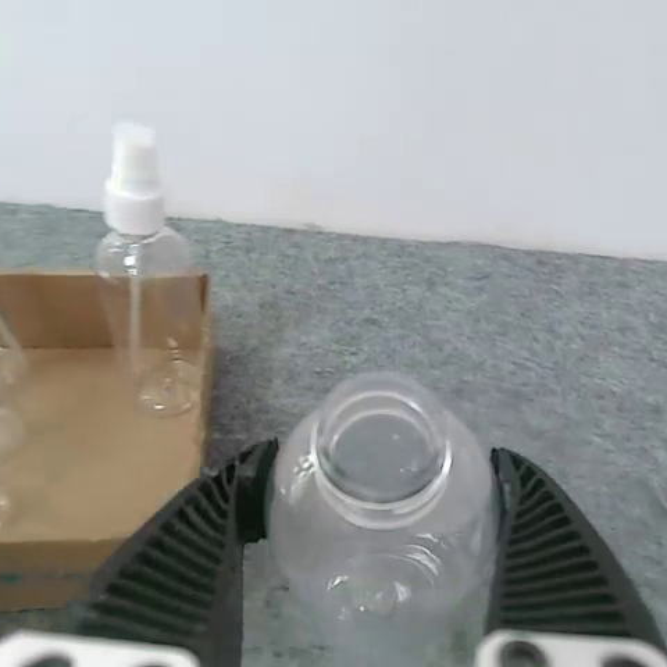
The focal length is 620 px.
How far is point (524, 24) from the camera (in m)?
0.414
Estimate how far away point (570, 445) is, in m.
0.370
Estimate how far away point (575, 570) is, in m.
0.092
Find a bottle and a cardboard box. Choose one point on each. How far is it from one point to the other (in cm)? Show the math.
Bottle: at (150, 284), depth ≈ 29.8 cm
Cardboard box: at (97, 466), depth ≈ 32.7 cm
Gap across the image ≈ 10.0 cm
Depth gap = 32.7 − 29.8 = 2.9 cm
Total distance = √(gap across the image² + depth gap²) = √(10.0² + 2.9²) = 10.4 cm
